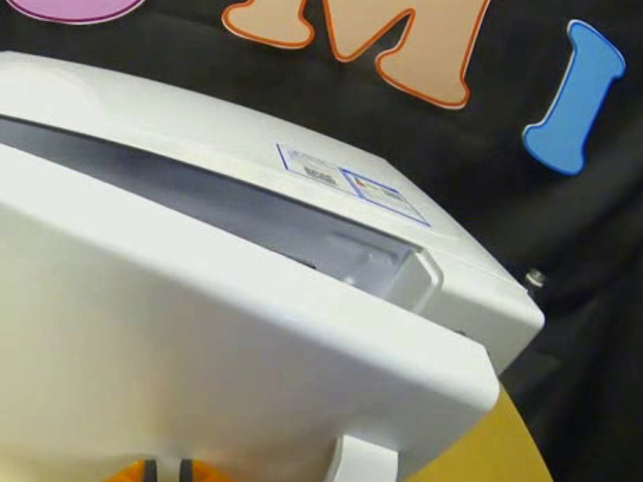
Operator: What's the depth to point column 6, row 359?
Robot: 11.2 cm
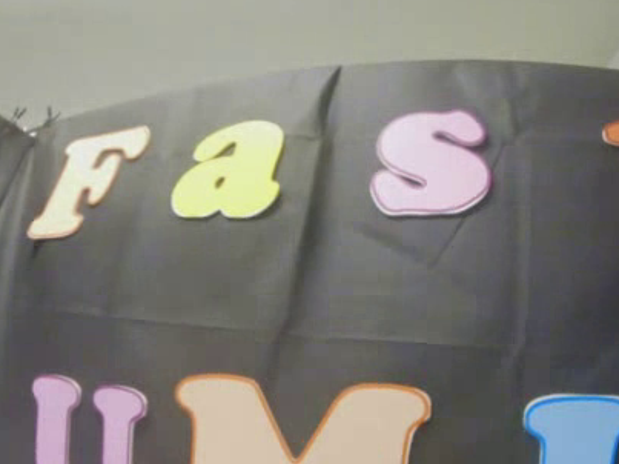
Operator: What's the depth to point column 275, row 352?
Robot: 68.3 cm
